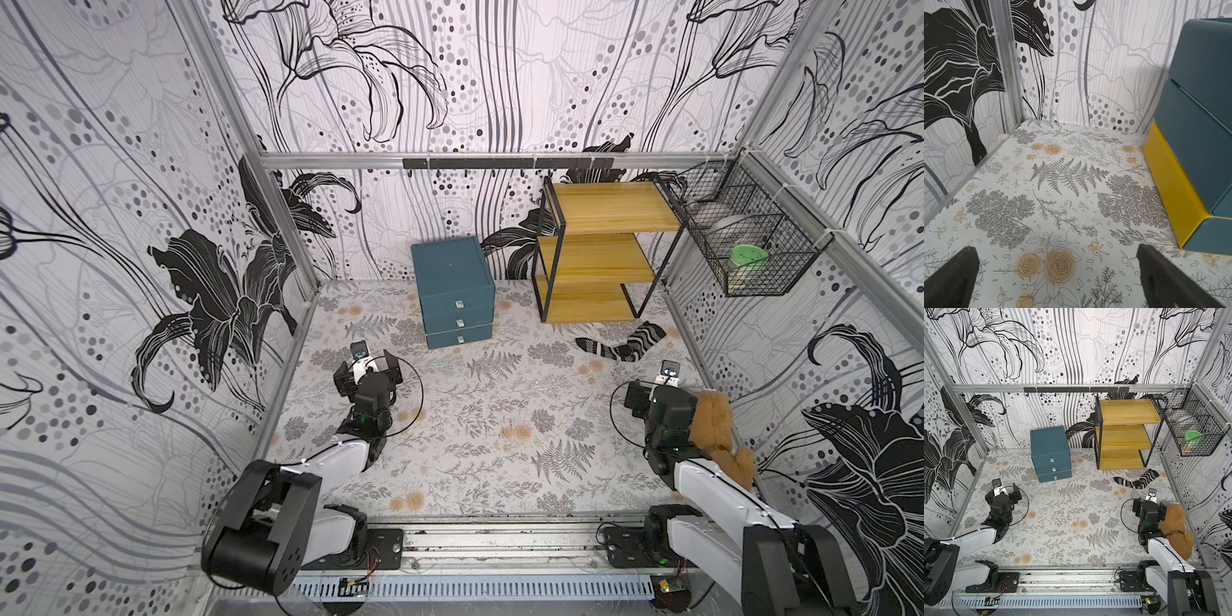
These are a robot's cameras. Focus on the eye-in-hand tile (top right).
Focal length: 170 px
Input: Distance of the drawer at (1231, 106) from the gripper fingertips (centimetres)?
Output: about 20.6 cm
